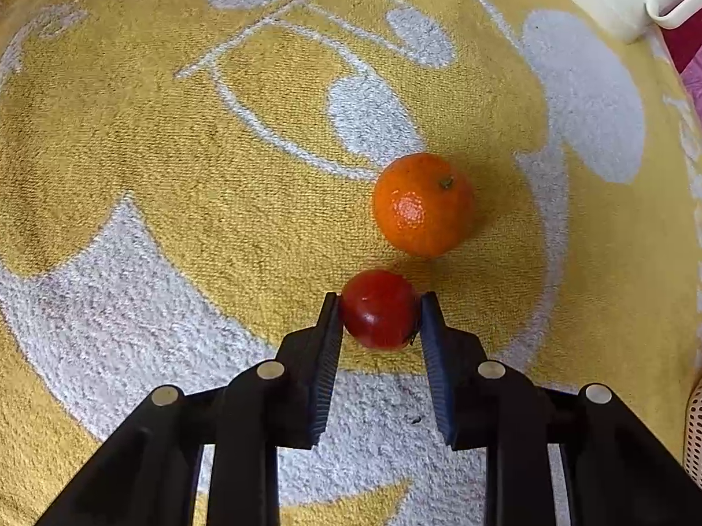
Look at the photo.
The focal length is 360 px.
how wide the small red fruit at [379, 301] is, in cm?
Probably around 2.5 cm.

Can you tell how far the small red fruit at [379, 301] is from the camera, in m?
Around 0.110 m.

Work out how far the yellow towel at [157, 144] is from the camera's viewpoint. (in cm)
That's 12.9 cm.

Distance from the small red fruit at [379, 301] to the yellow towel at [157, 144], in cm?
Looks like 11.2 cm.

